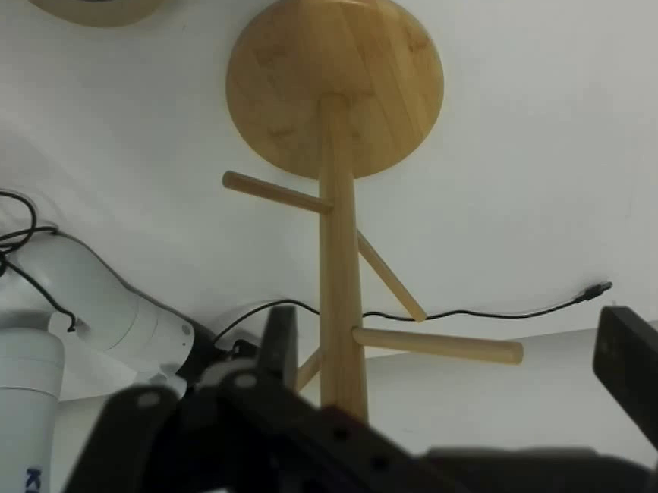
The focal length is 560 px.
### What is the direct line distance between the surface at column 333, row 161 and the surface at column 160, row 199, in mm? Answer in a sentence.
The actual distance between the surface at column 333, row 161 and the surface at column 160, row 199 is close to 227 millimeters.

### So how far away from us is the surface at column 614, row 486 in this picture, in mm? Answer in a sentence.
From the lens, the surface at column 614, row 486 is about 87 millimeters away.

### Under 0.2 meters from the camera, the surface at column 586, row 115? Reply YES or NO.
NO

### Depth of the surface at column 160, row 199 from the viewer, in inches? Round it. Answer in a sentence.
From the lens, the surface at column 160, row 199 is about 21 inches away.

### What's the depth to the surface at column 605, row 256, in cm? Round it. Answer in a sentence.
The depth of the surface at column 605, row 256 is 62 centimeters.

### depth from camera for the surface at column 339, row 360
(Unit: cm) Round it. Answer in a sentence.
From the lens, the surface at column 339, row 360 is about 26 centimeters away.

